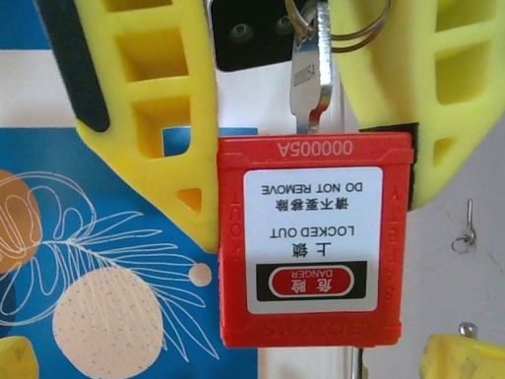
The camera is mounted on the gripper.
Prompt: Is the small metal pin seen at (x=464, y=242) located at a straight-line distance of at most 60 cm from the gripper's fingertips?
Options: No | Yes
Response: Yes

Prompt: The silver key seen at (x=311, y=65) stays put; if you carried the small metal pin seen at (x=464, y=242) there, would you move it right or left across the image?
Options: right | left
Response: left

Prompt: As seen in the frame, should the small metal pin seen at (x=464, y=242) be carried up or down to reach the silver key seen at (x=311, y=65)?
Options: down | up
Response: up

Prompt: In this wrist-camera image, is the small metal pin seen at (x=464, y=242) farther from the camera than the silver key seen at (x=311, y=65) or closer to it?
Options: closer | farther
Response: farther

